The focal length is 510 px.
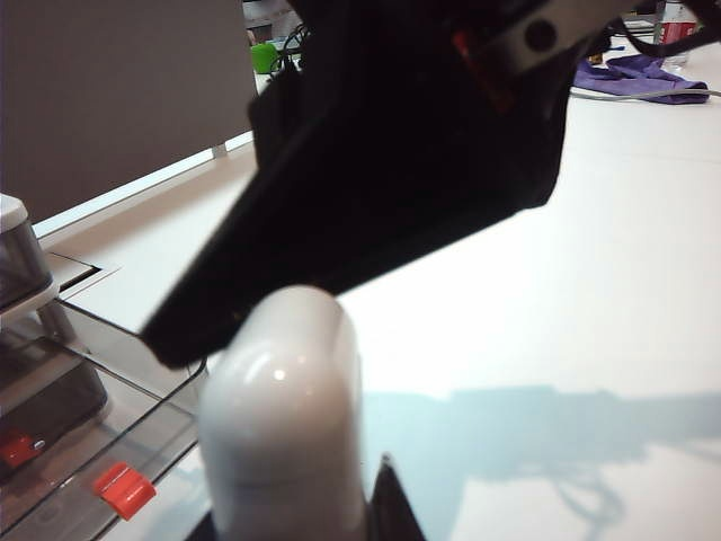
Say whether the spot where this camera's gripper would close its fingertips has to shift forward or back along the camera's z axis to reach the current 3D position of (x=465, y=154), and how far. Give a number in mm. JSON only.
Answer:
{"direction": "forward", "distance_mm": 19}

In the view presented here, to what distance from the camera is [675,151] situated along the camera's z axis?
0.693 m

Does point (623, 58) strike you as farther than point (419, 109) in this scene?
Yes

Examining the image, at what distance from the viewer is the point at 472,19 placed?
0.105 meters

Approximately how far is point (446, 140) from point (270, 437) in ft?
0.255

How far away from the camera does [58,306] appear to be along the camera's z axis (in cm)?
30.8

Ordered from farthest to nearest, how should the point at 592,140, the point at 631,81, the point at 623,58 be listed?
the point at 623,58 > the point at 631,81 > the point at 592,140

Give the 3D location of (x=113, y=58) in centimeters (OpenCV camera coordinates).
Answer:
(-30.1, -25.1, 60.3)

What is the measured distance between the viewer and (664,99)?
35.18 inches

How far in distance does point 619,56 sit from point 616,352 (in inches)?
40.17

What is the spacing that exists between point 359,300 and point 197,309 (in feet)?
1.160

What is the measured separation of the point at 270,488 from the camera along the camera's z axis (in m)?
0.062

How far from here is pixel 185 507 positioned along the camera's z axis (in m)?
0.290

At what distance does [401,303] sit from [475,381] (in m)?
0.109

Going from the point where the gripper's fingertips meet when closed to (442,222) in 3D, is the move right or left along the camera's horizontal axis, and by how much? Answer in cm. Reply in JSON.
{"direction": "right", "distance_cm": 2.5}

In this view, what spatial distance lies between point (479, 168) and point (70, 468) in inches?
12.95

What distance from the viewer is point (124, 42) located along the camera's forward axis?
2.002 feet

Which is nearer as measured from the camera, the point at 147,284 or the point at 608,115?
the point at 147,284

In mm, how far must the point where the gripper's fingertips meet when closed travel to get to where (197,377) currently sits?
168

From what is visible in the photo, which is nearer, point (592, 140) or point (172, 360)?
point (172, 360)

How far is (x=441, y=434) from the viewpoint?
1.052ft

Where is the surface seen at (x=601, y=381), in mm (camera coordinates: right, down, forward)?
(157, 74, 349)

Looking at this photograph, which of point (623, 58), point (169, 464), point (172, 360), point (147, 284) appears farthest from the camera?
point (623, 58)

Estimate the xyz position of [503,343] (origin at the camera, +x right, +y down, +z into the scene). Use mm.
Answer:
(101, 54, 389)

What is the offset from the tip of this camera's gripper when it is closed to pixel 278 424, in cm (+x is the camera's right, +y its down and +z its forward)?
(-0.2, -2.0, -3.5)

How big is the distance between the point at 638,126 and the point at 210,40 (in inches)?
25.53

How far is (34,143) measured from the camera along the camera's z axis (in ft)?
1.815
